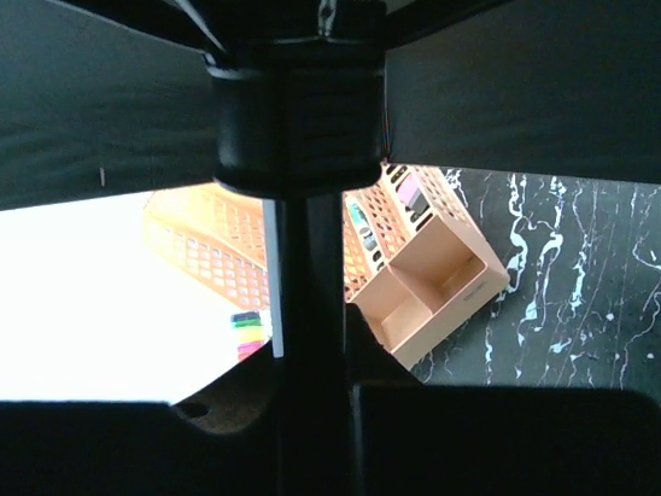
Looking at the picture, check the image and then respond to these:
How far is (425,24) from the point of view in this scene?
91mm

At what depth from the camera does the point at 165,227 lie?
2.561ft

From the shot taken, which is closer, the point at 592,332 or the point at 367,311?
the point at 592,332

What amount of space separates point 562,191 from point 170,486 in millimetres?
574

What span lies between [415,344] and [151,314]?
1.301ft

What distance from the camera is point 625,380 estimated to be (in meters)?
0.424

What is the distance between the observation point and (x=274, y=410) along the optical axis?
0.073 metres

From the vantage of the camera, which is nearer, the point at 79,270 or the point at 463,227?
the point at 463,227

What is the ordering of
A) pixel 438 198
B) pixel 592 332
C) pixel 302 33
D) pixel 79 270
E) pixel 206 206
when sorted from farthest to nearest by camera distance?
pixel 206 206 > pixel 79 270 > pixel 438 198 > pixel 592 332 > pixel 302 33

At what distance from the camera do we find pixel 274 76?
89mm

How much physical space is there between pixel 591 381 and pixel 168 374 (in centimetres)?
57.5

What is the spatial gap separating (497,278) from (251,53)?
0.502 meters

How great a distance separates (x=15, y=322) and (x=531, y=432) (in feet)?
2.492

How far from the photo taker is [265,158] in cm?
9.2

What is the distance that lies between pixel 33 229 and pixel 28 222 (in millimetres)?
11

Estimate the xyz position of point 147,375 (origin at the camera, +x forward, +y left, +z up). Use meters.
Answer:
(0.759, 0.261, -0.184)

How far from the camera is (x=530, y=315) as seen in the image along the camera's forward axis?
51.9cm

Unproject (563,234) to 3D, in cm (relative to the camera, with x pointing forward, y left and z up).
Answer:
(52.2, -23.8, 1.3)

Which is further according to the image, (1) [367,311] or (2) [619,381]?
(1) [367,311]

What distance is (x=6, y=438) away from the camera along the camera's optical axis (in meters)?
0.033

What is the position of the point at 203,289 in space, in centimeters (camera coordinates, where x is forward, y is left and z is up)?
(81.4, 19.5, -6.3)

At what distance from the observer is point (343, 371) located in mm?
94

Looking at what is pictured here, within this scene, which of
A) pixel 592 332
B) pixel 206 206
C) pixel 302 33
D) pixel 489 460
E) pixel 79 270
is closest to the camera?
pixel 489 460
